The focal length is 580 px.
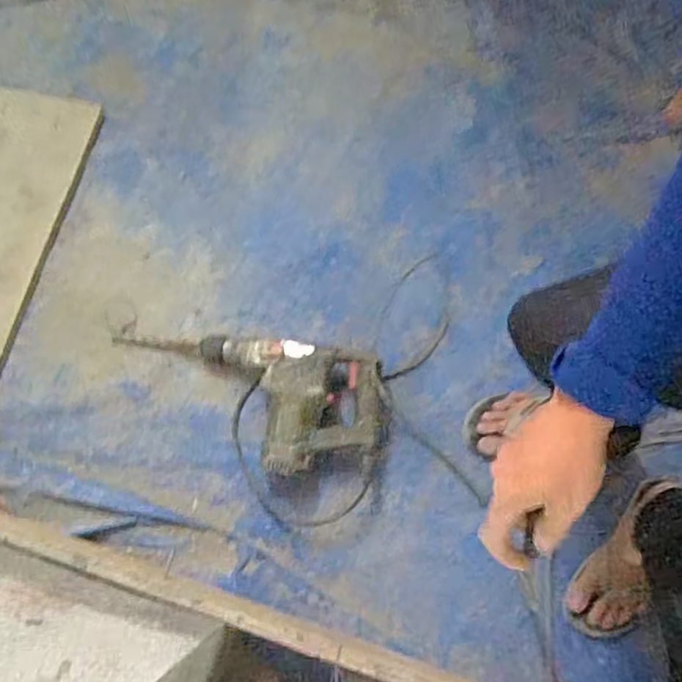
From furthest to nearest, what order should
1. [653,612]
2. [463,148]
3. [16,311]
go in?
1. [463,148]
2. [16,311]
3. [653,612]

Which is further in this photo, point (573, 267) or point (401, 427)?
point (573, 267)

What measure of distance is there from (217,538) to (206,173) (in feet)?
2.255

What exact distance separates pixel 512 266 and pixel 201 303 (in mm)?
598

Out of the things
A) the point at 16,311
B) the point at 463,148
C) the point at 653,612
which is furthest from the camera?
the point at 463,148

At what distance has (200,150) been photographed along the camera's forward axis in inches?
45.76

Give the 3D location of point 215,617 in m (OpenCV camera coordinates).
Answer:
(-0.164, 0.361, 0.753)

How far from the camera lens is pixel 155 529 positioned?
90.9cm

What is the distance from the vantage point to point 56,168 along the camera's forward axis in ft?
3.615

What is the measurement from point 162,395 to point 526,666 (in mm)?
718

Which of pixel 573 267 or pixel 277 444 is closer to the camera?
pixel 277 444

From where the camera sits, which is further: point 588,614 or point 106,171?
point 106,171

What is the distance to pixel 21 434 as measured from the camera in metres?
0.954

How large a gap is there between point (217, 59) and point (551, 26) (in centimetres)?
72.6

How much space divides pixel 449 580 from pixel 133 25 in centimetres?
124.9

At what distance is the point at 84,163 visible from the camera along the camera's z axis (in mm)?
1090

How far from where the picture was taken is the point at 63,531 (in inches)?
34.83

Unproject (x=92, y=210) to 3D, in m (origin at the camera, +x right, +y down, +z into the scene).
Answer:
(-0.466, -0.244, 1.082)

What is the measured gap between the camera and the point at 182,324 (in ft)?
3.348

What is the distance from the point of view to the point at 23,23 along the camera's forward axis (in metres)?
1.183

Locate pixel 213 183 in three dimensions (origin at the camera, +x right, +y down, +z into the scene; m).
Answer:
(-0.250, -0.310, 1.137)

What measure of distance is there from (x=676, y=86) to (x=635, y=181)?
21.6 cm

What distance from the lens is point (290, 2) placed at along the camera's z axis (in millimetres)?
1354
